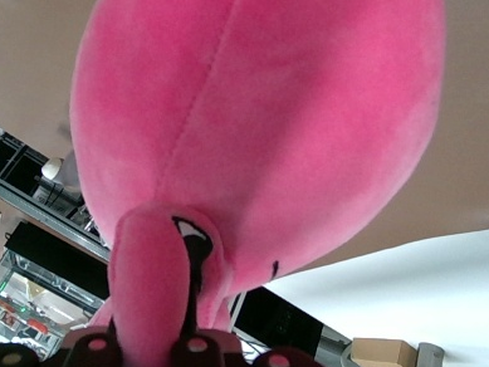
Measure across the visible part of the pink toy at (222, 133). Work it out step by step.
Physical size ≈ 12.2 cm
Opposite edges: (93, 11), (340, 244)
Apparent size = √((340 − 93)² + (244 − 11)²) = 340 px
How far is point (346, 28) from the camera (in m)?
0.16
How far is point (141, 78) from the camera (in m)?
0.16
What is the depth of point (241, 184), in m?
0.15
